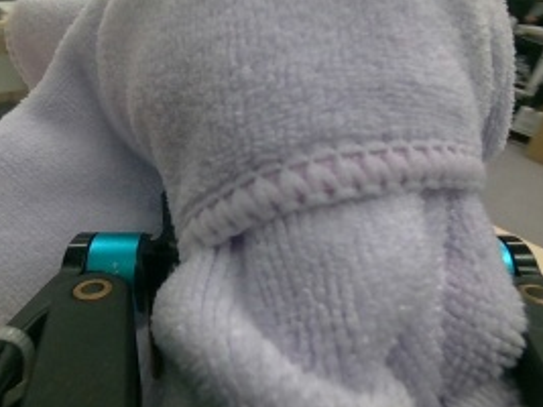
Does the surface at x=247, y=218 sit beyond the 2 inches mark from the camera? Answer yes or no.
yes

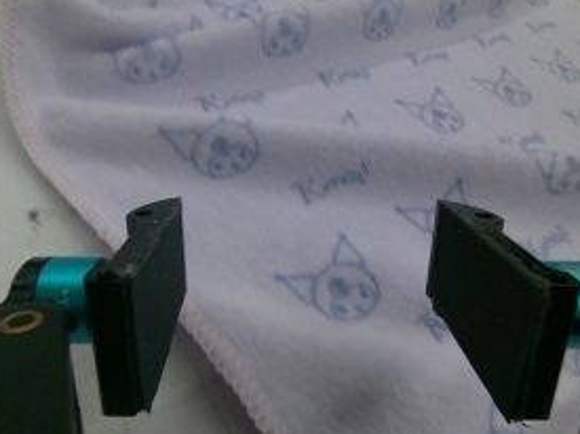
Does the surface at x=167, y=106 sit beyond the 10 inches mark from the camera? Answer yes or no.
no

